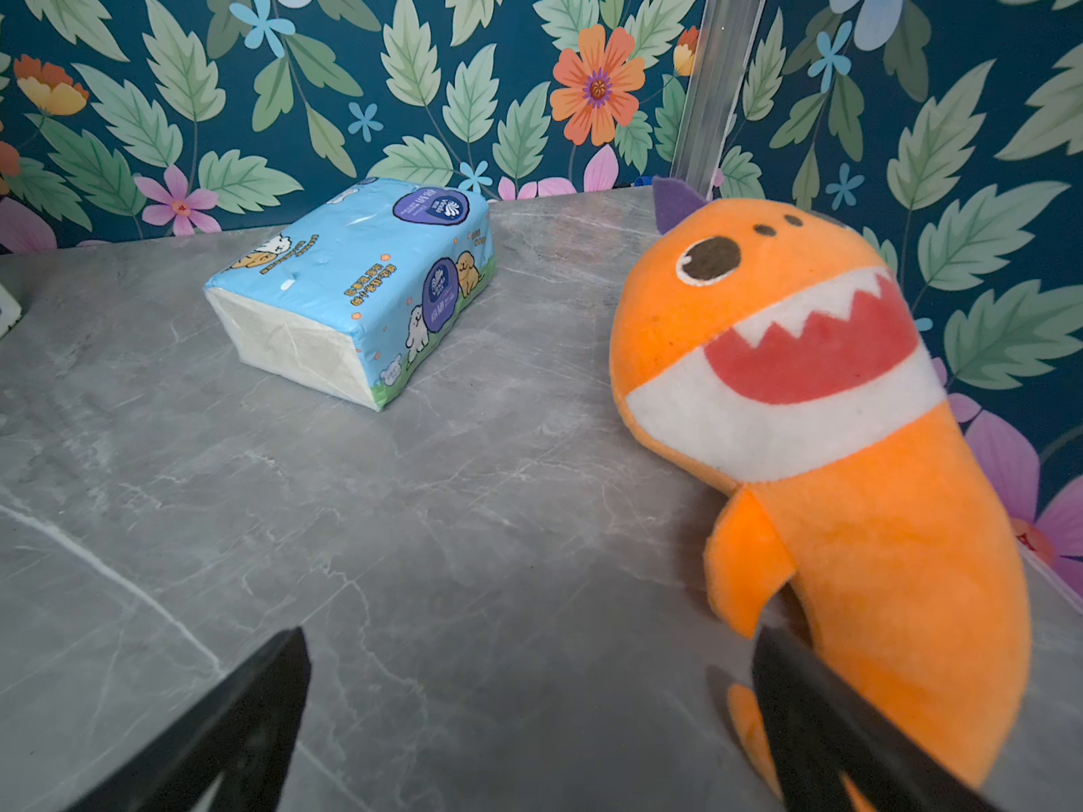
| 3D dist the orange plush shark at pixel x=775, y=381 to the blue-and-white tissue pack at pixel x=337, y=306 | 184 mm. |
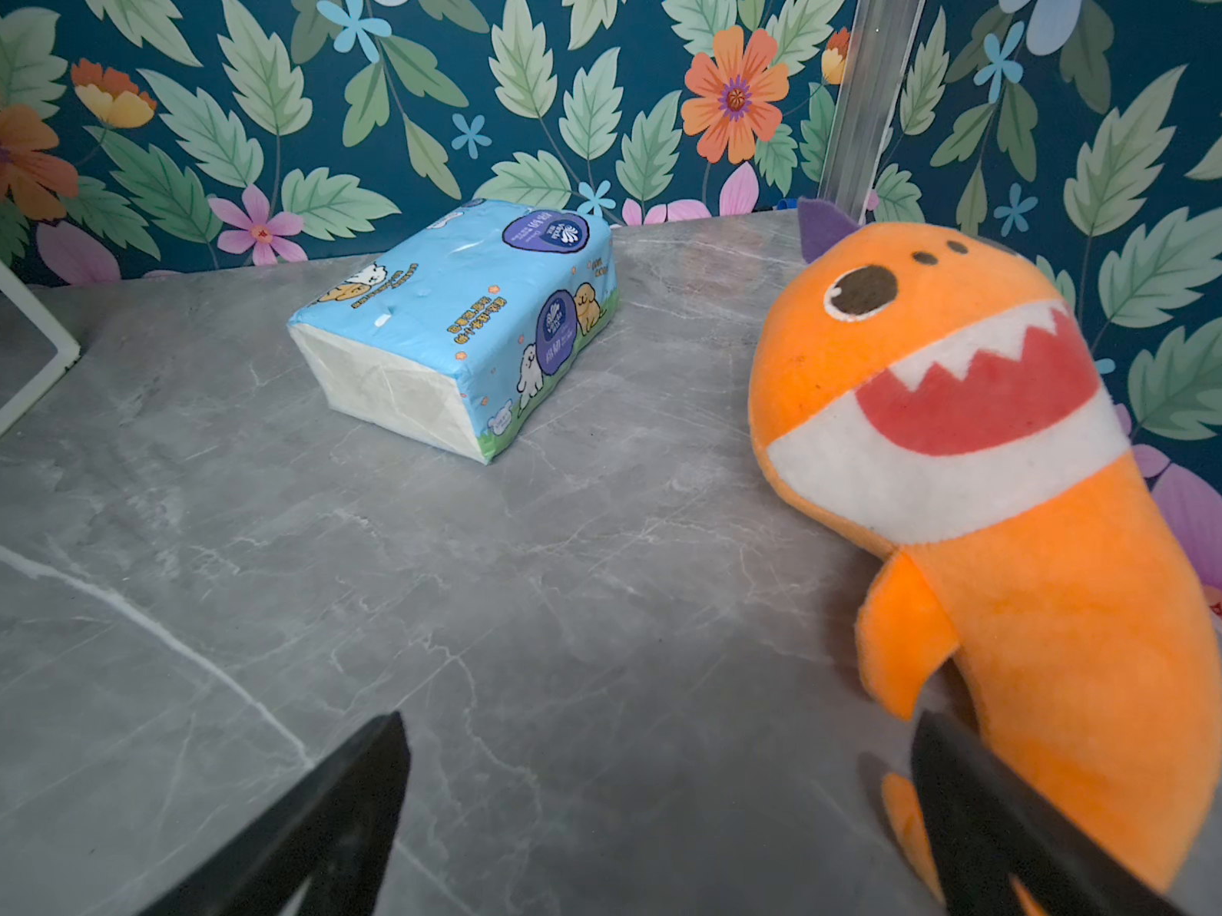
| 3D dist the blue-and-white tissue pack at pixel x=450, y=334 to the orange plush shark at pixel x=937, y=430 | 182 mm. |
